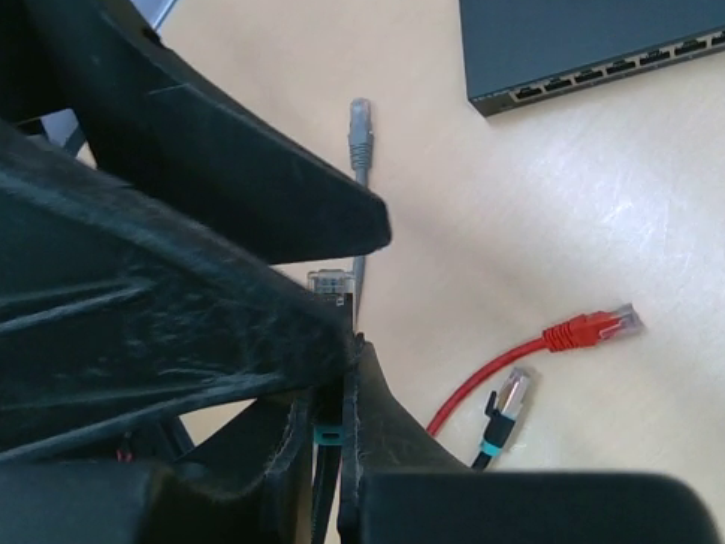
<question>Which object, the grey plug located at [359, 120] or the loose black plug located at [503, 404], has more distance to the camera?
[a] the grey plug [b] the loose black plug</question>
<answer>a</answer>
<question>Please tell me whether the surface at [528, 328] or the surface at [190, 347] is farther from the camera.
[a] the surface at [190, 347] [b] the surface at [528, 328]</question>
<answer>b</answer>
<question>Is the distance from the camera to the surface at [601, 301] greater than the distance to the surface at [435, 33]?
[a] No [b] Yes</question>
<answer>a</answer>
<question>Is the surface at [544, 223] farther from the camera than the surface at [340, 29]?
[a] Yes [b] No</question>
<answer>b</answer>
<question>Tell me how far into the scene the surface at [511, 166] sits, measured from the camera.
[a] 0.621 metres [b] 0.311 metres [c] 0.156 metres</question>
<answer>b</answer>
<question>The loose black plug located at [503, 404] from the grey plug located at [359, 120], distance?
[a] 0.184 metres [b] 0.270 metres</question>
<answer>a</answer>
